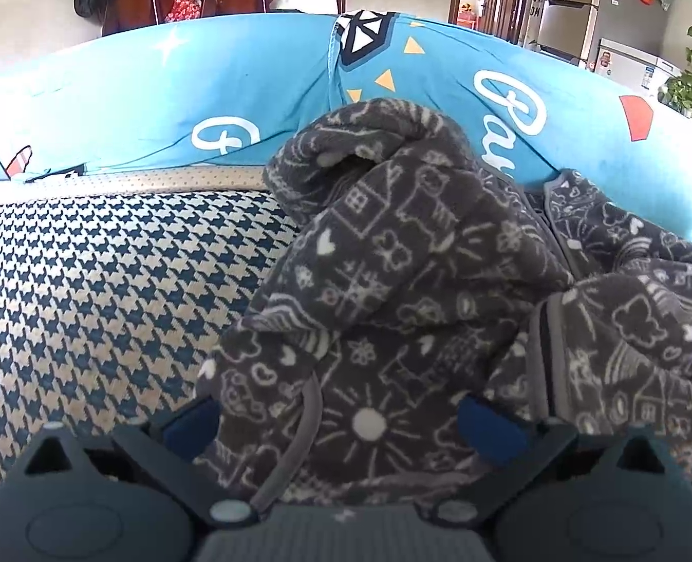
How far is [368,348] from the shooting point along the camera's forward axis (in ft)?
0.623

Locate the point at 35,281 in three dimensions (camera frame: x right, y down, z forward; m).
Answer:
(-0.271, -0.005, 0.253)

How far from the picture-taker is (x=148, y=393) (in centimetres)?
19.7

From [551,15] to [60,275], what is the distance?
280.2cm

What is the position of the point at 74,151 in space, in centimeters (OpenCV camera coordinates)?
(-33.3, -16.8, 36.7)

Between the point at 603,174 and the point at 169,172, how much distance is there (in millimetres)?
474

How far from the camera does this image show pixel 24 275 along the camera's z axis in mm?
257

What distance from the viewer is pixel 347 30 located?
31.7cm

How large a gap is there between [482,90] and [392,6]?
3.769 meters

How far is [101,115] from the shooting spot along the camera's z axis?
1.150ft

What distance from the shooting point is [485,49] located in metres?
0.319

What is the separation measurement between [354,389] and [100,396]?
155mm

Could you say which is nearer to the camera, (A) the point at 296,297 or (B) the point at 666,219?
(A) the point at 296,297

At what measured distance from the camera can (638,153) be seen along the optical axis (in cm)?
33.4

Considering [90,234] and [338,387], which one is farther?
[90,234]

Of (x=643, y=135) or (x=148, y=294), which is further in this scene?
(x=643, y=135)

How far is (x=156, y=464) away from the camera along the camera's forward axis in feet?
0.205

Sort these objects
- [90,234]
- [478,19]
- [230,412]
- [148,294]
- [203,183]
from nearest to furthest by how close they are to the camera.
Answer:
1. [230,412]
2. [148,294]
3. [90,234]
4. [203,183]
5. [478,19]

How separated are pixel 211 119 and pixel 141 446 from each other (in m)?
0.364

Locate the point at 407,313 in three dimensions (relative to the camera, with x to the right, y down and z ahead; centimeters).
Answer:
(3.0, 1.5, 18.3)

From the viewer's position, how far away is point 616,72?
4.518ft

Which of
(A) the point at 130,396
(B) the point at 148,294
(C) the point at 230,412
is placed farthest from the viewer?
(B) the point at 148,294

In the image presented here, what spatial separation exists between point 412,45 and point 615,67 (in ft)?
6.273
